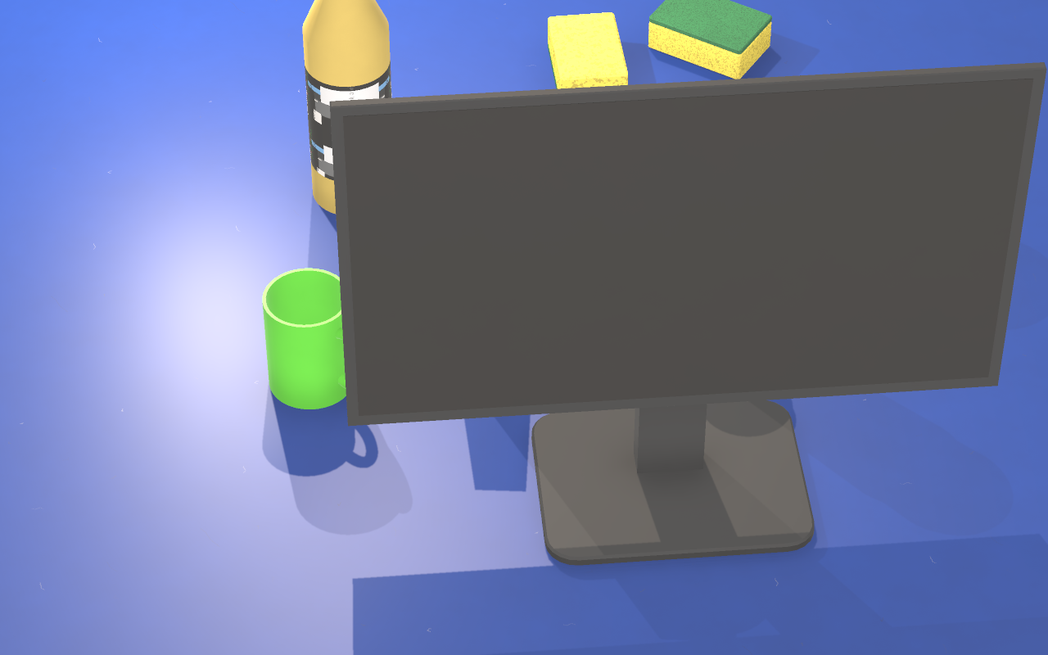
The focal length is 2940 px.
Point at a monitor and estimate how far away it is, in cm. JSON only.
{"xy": [678, 277], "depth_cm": 226.5}
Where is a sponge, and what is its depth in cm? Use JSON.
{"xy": [586, 51], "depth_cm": 279.7}
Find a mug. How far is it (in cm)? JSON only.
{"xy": [304, 338], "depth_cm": 243.6}
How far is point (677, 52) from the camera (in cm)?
284.1
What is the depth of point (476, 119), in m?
2.141
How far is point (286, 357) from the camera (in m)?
2.456
